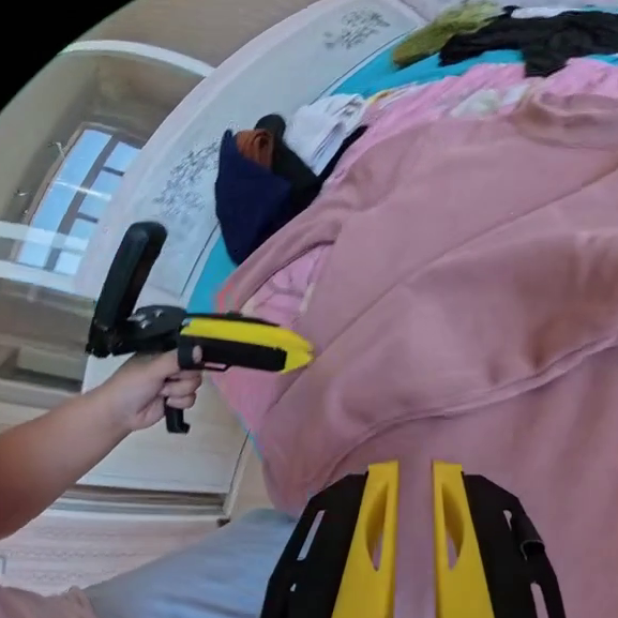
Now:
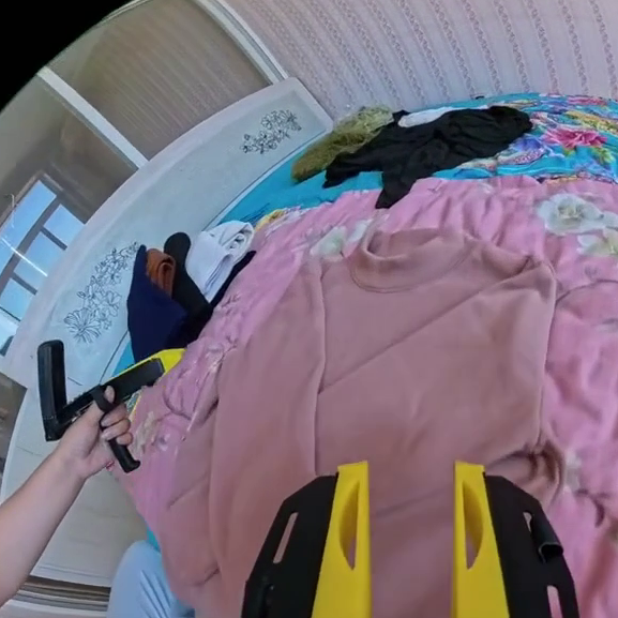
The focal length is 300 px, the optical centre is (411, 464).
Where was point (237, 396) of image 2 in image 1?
[374, 258]
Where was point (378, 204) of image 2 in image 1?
[528, 73]
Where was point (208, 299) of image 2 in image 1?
[316, 172]
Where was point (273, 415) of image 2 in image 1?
[437, 272]
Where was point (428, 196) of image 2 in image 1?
[593, 72]
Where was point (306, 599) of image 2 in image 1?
on the gripper
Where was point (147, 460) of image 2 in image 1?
hidden
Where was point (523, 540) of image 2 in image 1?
on the gripper
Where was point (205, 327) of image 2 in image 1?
[313, 201]
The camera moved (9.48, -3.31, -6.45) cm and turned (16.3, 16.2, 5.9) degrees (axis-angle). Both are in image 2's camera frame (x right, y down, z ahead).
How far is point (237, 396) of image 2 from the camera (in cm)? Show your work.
Same point in image 1: (374, 258)
Lens distortion: too large to triangulate
Depth by eye ≈ 35.2 cm
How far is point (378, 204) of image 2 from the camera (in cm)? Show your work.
Same point in image 1: (528, 73)
Lens distortion: too large to triangulate
Depth by eye ≈ 41.0 cm
